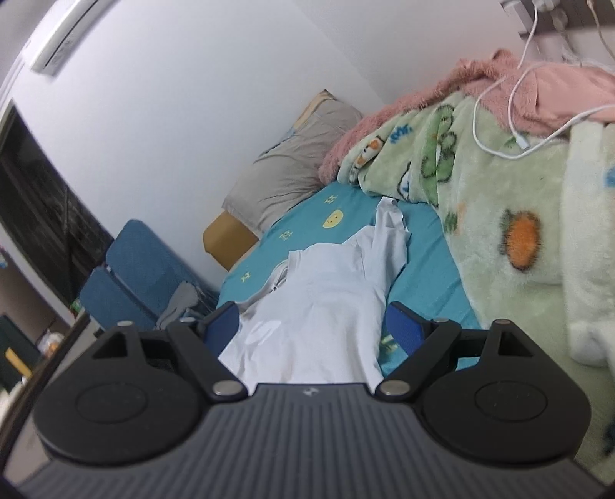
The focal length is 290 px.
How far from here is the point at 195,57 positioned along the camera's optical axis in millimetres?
1076

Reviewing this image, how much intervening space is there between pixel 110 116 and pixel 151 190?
48.1 cm

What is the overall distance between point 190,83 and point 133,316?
1.308 m

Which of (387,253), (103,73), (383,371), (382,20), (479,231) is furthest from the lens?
(103,73)

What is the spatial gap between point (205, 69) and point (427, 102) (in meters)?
1.060

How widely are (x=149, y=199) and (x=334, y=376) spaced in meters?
1.332

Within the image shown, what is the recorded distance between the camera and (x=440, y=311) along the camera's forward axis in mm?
341

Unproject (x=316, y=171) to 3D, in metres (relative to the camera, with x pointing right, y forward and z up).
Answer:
(0.018, 1.098, 0.258)

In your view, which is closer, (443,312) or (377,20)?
(443,312)

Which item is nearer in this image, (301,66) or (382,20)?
(382,20)

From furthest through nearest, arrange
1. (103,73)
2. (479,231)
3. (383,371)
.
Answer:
1. (103,73)
2. (383,371)
3. (479,231)

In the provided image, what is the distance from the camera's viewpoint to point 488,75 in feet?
1.099

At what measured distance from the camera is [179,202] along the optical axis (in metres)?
1.309

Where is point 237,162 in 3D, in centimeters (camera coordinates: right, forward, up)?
(-34.8, 127.5, 35.4)

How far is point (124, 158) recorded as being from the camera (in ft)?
3.909

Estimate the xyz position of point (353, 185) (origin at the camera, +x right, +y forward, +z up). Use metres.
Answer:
(0.127, 0.873, 0.163)

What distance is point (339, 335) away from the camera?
40.3 cm

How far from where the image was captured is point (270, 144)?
1.265 m

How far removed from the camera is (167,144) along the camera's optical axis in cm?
120.5

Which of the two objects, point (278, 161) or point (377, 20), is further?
point (278, 161)

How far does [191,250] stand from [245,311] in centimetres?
86.3

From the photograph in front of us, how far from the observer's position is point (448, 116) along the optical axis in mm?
423

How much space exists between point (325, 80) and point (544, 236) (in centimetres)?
126.5
